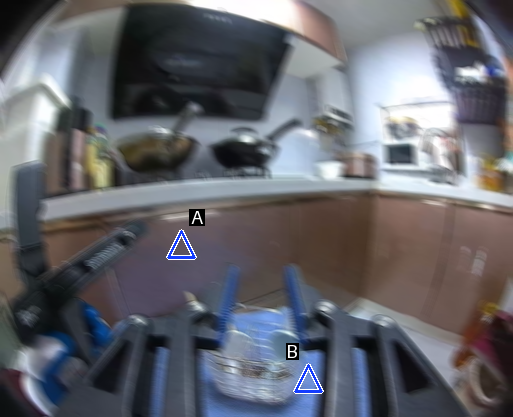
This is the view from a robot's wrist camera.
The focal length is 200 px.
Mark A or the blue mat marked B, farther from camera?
mark A
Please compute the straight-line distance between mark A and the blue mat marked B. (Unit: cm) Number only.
41.5
